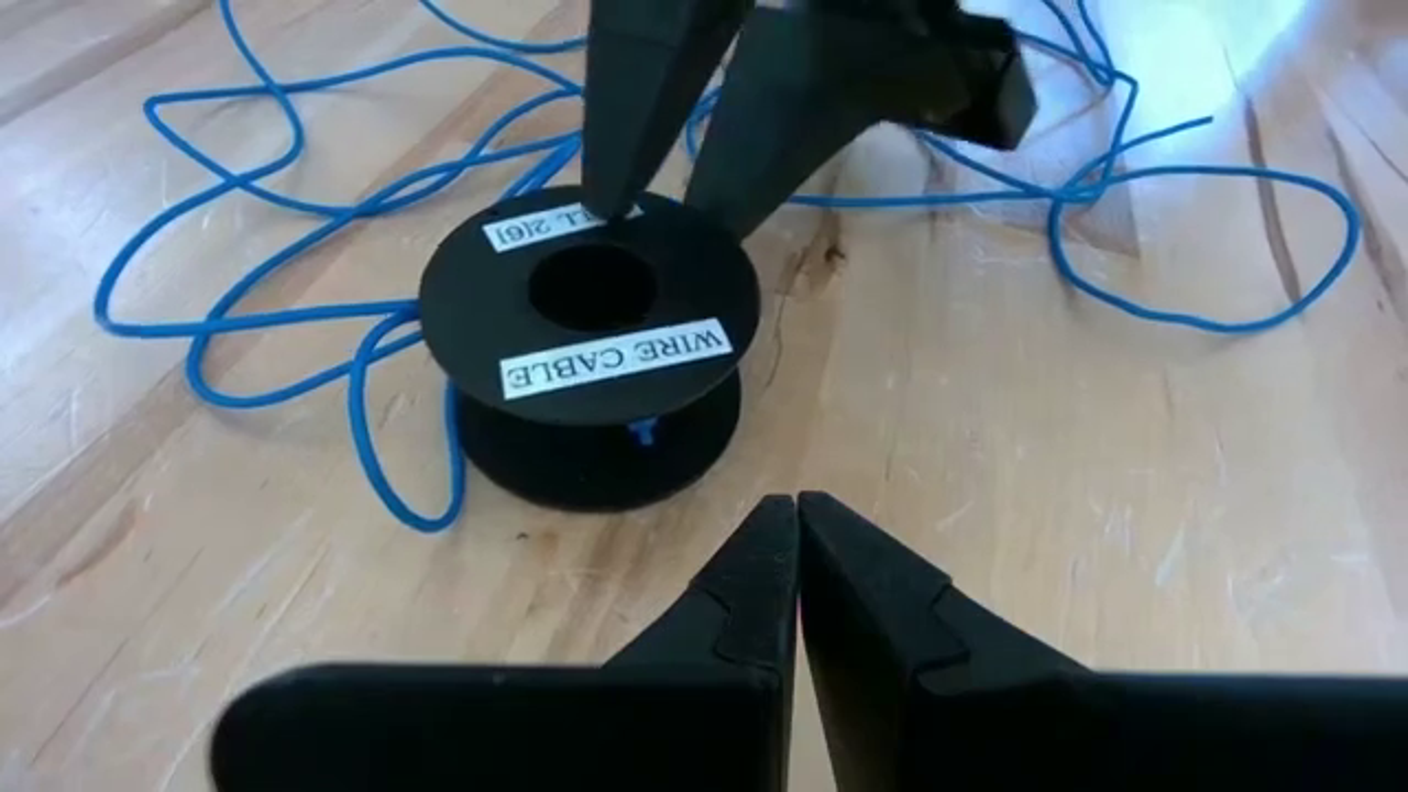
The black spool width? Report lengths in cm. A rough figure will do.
6 cm
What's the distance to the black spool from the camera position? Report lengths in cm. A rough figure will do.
13 cm
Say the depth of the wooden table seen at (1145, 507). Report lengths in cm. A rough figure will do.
16 cm
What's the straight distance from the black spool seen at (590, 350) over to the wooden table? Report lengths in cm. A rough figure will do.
13 cm
